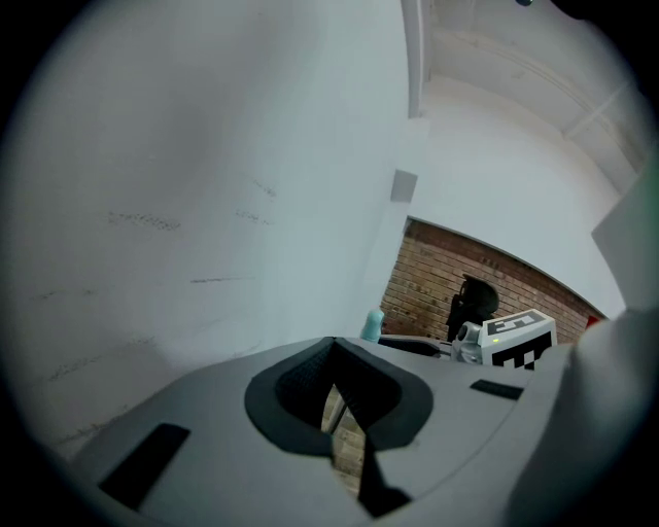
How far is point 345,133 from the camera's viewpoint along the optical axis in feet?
0.721

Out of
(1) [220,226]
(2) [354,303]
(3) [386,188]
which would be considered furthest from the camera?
(2) [354,303]

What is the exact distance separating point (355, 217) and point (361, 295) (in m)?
0.764

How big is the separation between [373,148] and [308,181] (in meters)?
0.320

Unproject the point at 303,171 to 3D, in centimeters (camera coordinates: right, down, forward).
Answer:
(-3.3, -11.1, 17.2)

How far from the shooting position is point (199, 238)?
0.307ft

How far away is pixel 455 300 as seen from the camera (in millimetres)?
813

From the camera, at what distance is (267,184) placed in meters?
0.134

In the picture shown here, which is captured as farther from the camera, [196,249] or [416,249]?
[416,249]

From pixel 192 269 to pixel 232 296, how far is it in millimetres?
53

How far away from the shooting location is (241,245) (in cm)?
13.2

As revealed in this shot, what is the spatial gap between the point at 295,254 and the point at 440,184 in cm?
119.3

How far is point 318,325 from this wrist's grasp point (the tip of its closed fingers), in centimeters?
37.4

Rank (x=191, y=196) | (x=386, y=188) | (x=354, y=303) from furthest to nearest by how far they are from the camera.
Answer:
(x=354, y=303), (x=386, y=188), (x=191, y=196)

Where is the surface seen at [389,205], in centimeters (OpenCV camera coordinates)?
(40.7, -39.6, 99.9)

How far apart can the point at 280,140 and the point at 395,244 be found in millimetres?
1011

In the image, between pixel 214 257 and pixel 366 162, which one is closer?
pixel 214 257

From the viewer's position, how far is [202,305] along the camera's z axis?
109 mm

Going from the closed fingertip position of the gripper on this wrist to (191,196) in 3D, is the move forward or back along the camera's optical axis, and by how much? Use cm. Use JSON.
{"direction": "back", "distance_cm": 3.2}

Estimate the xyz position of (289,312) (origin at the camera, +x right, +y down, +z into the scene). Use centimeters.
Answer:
(-7.1, 8.7, 25.9)

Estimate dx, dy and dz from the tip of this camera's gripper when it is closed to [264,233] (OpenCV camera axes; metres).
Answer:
(-0.077, -0.084, 0.043)

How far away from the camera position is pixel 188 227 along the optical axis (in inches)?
3.32

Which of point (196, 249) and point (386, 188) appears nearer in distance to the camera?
point (196, 249)

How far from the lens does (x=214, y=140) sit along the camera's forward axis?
0.247ft

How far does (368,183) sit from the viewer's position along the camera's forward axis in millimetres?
437

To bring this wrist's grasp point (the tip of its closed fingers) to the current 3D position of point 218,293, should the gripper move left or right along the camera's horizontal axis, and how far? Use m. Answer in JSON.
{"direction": "left", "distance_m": 0.109}

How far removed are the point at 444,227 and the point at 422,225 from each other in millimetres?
169
